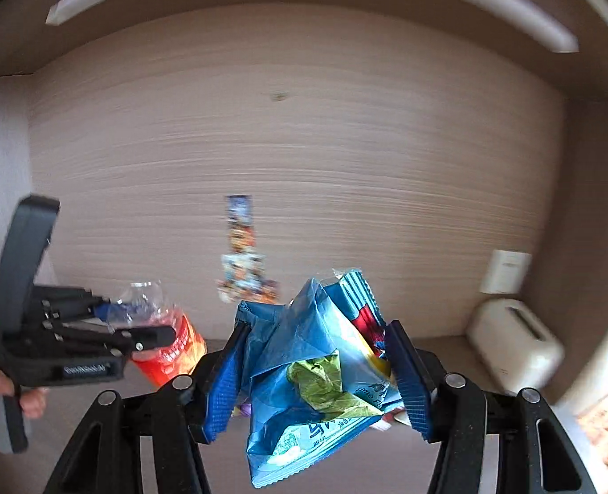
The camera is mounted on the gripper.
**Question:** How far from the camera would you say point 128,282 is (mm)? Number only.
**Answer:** 384

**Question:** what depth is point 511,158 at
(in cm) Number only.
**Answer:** 31.4

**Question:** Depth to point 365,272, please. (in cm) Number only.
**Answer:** 38.8

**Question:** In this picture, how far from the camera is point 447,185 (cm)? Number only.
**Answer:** 33.5

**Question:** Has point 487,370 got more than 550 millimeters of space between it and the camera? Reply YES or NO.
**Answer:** NO

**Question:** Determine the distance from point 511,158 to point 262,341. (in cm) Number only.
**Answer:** 42.9

